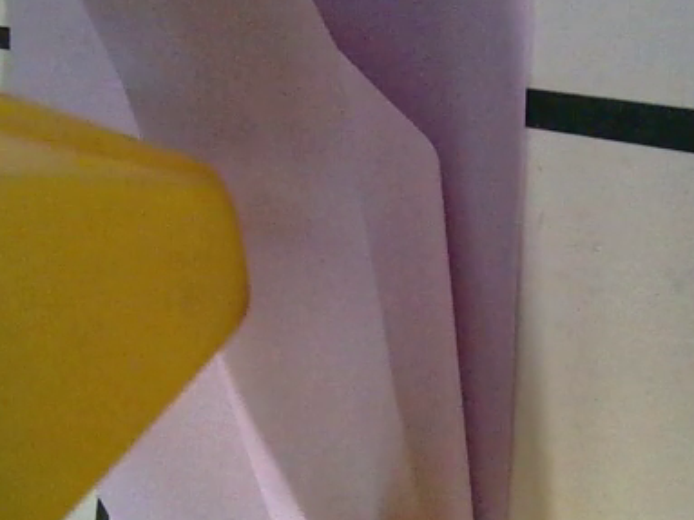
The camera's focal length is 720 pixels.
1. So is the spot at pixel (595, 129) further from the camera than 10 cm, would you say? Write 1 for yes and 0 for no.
0
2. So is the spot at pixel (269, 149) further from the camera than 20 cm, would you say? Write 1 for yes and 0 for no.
0
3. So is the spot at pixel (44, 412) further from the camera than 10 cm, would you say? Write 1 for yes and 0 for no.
0
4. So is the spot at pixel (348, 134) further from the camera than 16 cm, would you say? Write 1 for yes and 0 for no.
0
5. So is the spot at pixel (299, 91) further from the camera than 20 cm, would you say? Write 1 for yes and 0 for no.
0
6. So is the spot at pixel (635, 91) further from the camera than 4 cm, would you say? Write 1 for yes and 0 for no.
1
